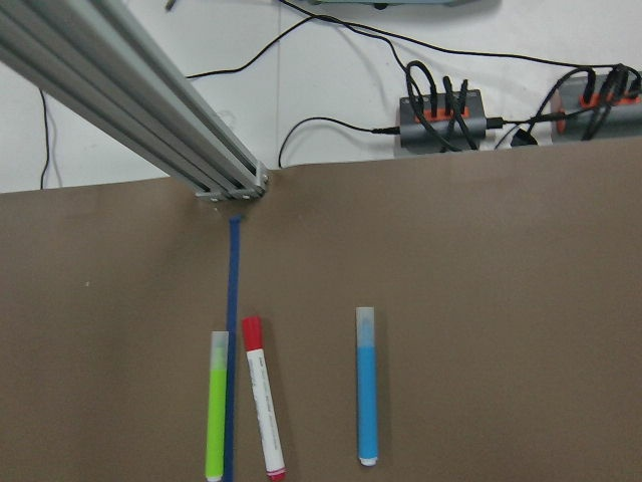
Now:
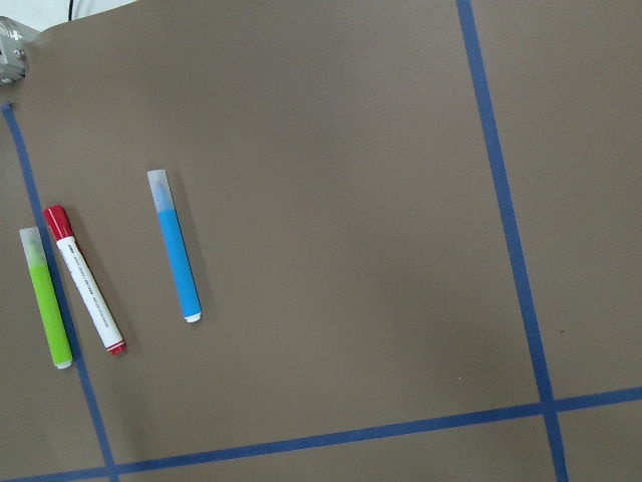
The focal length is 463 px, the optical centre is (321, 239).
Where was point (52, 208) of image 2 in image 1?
[252, 318]
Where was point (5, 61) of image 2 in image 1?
[257, 183]
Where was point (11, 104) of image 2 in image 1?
[241, 217]
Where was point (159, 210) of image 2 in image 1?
[361, 345]
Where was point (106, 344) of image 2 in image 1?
[269, 468]
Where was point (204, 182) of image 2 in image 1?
[408, 329]
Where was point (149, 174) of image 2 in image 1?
[359, 309]
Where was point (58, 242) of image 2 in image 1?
[249, 352]
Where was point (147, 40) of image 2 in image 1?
[383, 195]
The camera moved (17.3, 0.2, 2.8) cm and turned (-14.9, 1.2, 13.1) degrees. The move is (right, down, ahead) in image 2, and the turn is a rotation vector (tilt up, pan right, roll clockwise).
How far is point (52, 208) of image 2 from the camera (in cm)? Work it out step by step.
Same point in image 1: (252, 318)
Lens distortion: small
With the camera's turn undone = (252, 318) rotated by (14.9, -1.2, -13.1) degrees = (249, 212)
Disparity in x = 249 − 52 = 197 px
Pixels from centre = 249 − 321 = -72 px
Depth = (focal length × move right − pixels from centre × move ahead) ÷ disparity = (463 × 17.3 − (-72) × 2.8) ÷ 197 = (8009.9 − (-201.6)) ÷ 197 = 8211.5 ÷ 197 = 41.7 cm
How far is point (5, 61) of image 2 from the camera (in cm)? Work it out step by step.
Same point in image 1: (257, 183)
Lens distortion: small
With the camera's turn undone = (257, 183) rotated by (14.9, -1.2, -13.1) degrees = (216, 73)
Disparity in x = 216 − 5 = 211 px
Pixels from centre = 216 − 321 = -105 px
Depth = (focal length × move right − pixels from centre × move ahead) ÷ disparity = (463 × 17.3 − (-105) × 2.8) ÷ 211 = (8009.9 − (-294)) ÷ 211 = 8303.9 ÷ 211 = 39.4 cm
